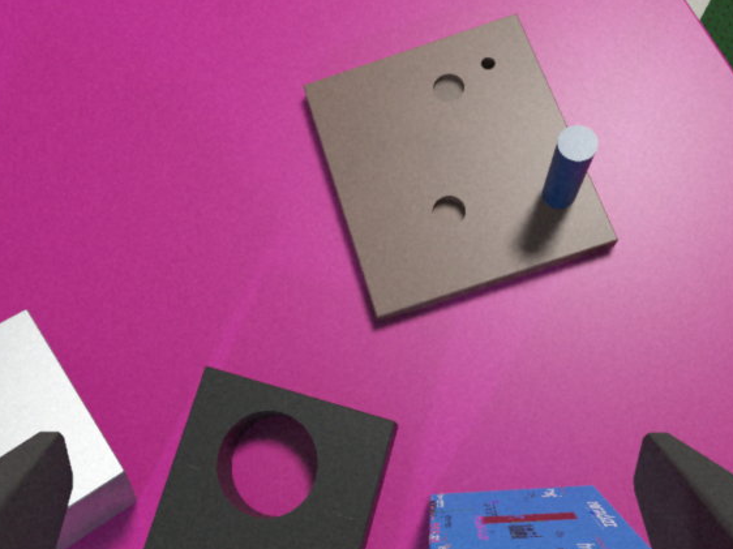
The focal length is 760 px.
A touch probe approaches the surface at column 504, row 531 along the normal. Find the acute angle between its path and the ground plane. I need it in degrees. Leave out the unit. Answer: 13
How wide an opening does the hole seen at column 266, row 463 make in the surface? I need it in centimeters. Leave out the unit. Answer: 3.6
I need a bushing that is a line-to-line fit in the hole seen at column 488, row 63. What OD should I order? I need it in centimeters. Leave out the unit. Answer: 0.6
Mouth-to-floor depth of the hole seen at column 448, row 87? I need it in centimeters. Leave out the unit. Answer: 0.3
